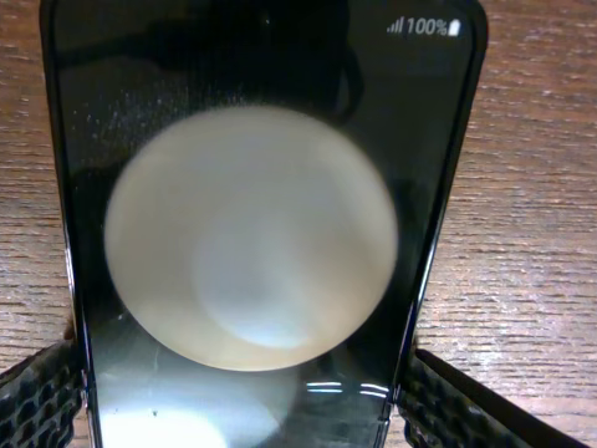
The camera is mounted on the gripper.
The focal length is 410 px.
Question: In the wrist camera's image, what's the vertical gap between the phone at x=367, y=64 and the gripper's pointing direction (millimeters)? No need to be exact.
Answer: up by 67 millimeters

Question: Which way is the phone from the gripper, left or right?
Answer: right

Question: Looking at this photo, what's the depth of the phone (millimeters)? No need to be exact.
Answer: about 67 millimeters

